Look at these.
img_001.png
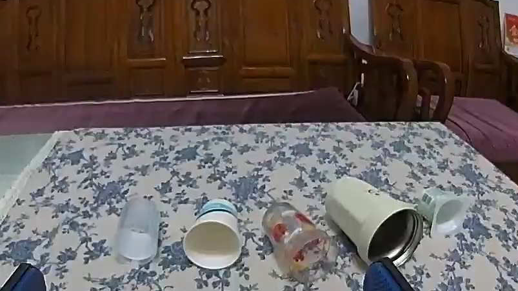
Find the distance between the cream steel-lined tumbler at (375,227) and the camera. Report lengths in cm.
It's about 43.0 cm away.

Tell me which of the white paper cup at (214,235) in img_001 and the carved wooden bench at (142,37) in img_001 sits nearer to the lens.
The nearer one is the white paper cup.

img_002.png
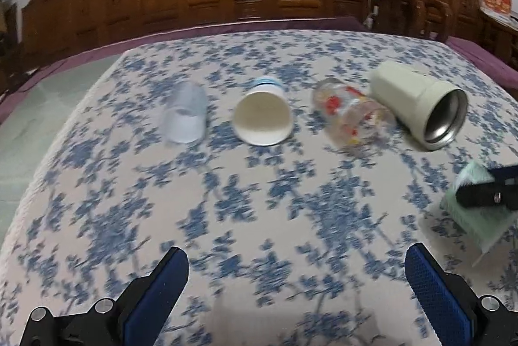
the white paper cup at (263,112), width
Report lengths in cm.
About 7.0 cm, judging by the image.

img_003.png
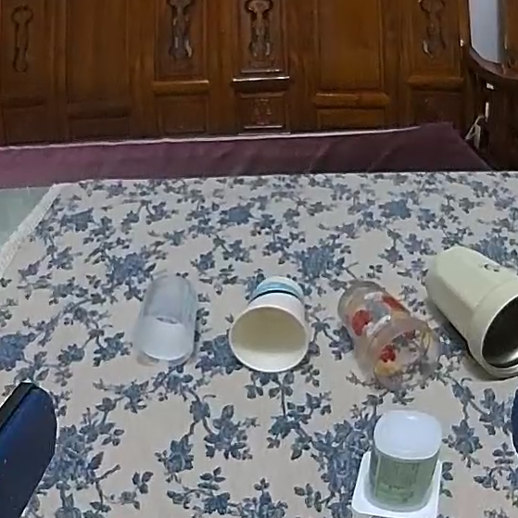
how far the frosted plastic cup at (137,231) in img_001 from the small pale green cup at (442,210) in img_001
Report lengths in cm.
~43.5 cm

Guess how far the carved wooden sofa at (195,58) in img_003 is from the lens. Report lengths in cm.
Its depth is about 152.8 cm.

